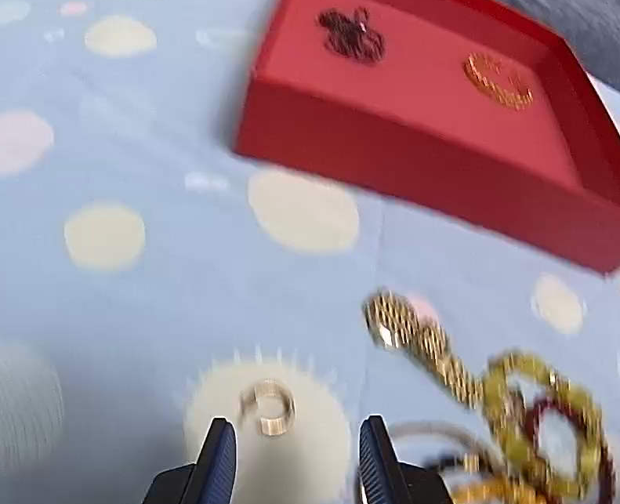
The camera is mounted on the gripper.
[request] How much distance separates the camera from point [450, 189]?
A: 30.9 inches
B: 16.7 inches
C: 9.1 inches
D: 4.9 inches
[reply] C
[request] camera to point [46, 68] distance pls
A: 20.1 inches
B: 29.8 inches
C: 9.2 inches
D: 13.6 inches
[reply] C
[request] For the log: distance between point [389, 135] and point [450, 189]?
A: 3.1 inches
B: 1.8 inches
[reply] B
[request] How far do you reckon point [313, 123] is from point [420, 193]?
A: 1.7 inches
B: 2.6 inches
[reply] B
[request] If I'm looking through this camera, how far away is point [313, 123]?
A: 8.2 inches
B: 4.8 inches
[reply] A
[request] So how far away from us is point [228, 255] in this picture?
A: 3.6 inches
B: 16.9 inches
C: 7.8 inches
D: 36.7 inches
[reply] C
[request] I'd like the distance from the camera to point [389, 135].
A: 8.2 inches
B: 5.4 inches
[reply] A
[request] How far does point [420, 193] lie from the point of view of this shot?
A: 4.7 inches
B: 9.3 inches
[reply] B
